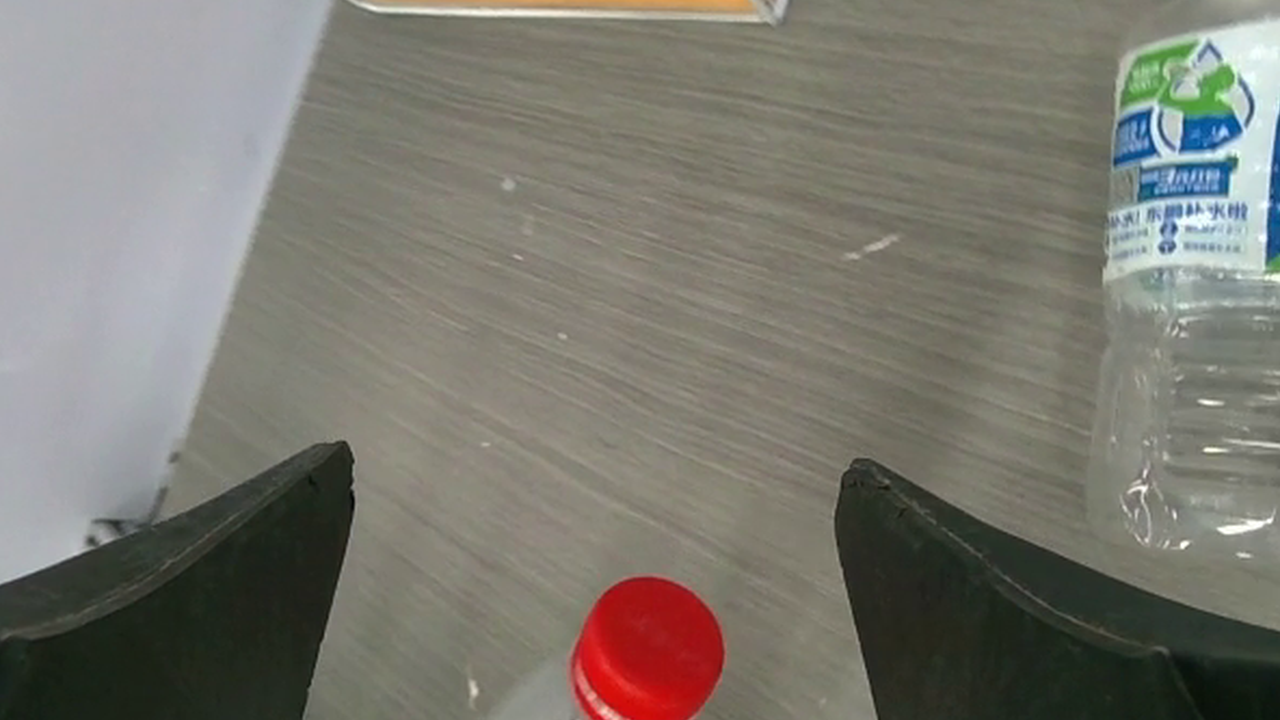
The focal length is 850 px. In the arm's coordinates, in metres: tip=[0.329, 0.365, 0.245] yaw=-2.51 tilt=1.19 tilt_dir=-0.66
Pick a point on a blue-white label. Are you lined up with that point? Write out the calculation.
Blue-white label: pixel (1203, 104)
Where the gripper would land if lowered vertically: (919, 528)
Error right in the picture ≈ 0.104 m
Error up in the picture ≈ 0.111 m
Picture right, in the arm's axes = (cos(yaw), sin(yaw)) = (cos(-2.51), sin(-2.51)) = (-0.807, -0.590)
Picture up, in the arm's axes = (-sin(yaw), cos(yaw)) = (0.590, -0.807)
Move = error right * picture right + error up * picture up = 0.104 * (-0.807, -0.590) + 0.111 * (0.590, -0.807) = (-0.018, -0.151) m
Target = tip + move = (0.329, 0.365) + (-0.018, -0.151) = (0.311, 0.214) m
Length of the move = sqrt((-0.018)^2 + (-0.151)^2) = 0.152 m
Lined up (within 0.02 m)? 0.152 >= 0.02, so no
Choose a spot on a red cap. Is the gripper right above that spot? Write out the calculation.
Red cap: pixel (651, 654)
Where the gripper would land if lowered vertically: (919, 528)
Error right in the picture ≈ -0.010 m
Error up in the picture ≈ -0.034 m
Picture right, in the arm's axes = (cos(yaw), sin(yaw)) = (cos(-2.51), sin(-2.51)) = (-0.807, -0.590)
Picture up, in the arm's axes = (-sin(yaw), cos(yaw)) = (0.590, -0.807)
Move = error right * picture right + error up * picture up = -0.010 * (-0.807, -0.590) + (-0.034) * (0.590, -0.807) = (-0.012, 0.033) m
Target = tip + move = (0.329, 0.365) + (-0.012, 0.033) = (0.317, 0.398) m
Length of the move = sqrt((-0.012)^2 + 0.033^2) = 0.035 m
Lined up (within 0.02 m)? 0.035 >= 0.02, so no
